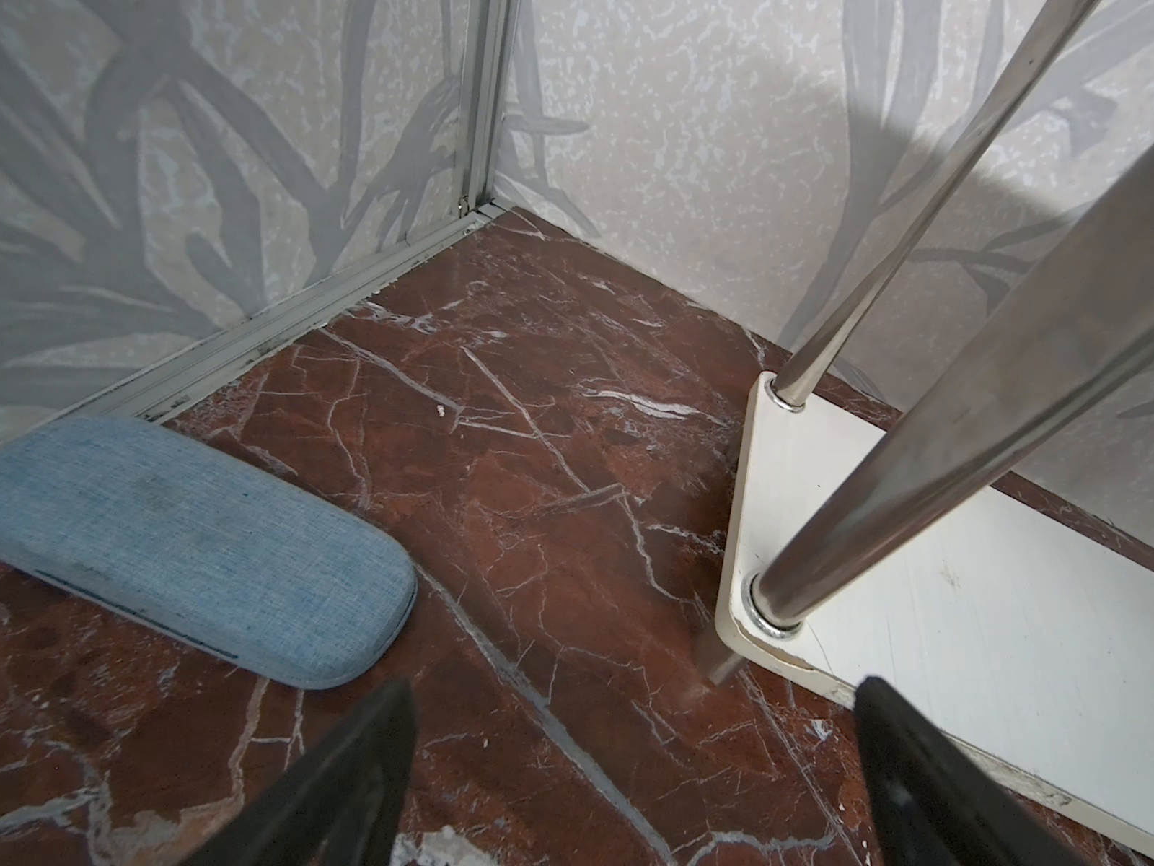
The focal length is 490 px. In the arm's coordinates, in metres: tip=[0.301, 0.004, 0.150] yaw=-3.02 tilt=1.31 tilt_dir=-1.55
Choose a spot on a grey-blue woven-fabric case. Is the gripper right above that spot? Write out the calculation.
Grey-blue woven-fabric case: at (144, 521)
Going straight down, the gripper lands at: (499, 850)
Error right in the image ≈ -0.154 m
Error up in the image ≈ 0.079 m
Image right, in the arm's axes = (cos(yaw), sin(yaw)) = (cos(-3.02), sin(-3.02)) = (-0.993, -0.121)
Image up, in the arm's axes = (-sin(yaw), cos(yaw)) = (0.121, -0.993)
Move = error right × image right + error up × image up = -0.154 × (-0.993, -0.121) + 0.079 × (0.121, -0.993) = (0.162, -0.060) m
Goal = tip + move = (0.301, 0.004) + (0.162, -0.060) = (0.463, -0.056) m
Length of the move = √(0.162² + (-0.060)²) = 0.173 m
Lined up (within 0.02 m)? 0.173 ≥ 0.02, so no
